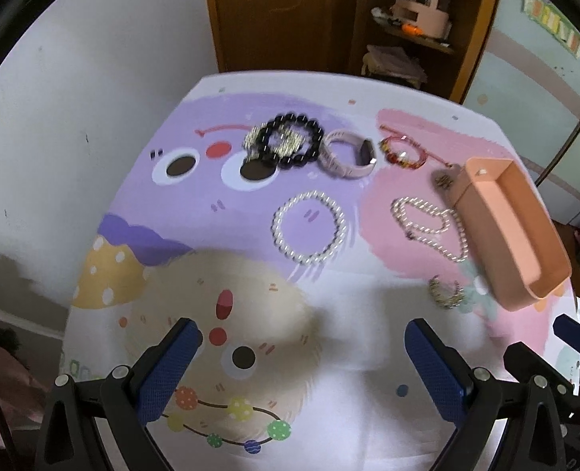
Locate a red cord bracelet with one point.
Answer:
[404, 154]

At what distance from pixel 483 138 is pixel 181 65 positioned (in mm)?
1332

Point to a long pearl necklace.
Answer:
(432, 228)

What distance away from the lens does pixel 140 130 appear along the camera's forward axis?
841 mm

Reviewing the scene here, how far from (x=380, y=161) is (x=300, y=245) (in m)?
0.153

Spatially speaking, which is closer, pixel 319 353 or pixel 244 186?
pixel 319 353

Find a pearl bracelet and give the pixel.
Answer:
(308, 228)

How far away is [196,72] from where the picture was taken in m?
1.123

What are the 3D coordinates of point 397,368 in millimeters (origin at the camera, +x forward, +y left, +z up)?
(162, -85, -105)

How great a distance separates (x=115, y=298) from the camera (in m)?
0.194

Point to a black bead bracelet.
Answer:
(294, 144)

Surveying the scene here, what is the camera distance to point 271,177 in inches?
10.36

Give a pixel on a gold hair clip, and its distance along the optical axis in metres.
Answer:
(446, 292), 0.192 metres

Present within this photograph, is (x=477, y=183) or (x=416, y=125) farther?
(x=416, y=125)

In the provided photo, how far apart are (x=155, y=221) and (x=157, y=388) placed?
0.210 metres

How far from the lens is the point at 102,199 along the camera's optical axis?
71.1 cm

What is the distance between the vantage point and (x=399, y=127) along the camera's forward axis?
31.9 centimetres

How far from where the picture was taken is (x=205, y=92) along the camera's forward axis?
38.8cm

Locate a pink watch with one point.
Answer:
(350, 158)

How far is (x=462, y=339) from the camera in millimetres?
168

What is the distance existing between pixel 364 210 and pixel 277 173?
10.2 centimetres

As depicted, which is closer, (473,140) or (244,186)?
(244,186)

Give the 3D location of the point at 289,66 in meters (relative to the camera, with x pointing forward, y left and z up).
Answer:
(1.342, 0.012, 1.111)
